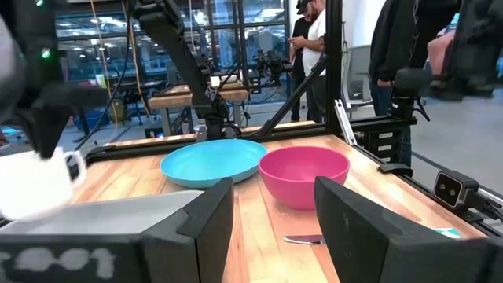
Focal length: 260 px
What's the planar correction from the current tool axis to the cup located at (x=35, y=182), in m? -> 0.314 m left; 0.115 m down
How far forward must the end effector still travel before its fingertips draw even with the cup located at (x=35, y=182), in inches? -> 8.4 in
